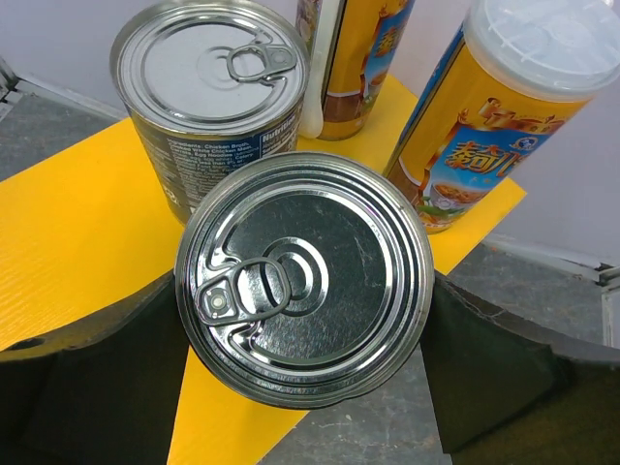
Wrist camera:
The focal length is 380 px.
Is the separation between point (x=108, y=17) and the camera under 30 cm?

No.

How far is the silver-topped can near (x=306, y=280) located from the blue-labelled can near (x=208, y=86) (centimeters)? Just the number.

9.8

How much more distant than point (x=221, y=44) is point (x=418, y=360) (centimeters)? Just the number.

40.5

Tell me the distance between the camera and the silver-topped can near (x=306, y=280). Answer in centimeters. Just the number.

12.4

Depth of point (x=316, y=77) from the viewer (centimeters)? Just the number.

23.2

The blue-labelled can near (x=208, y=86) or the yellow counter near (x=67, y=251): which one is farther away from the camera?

yellow counter

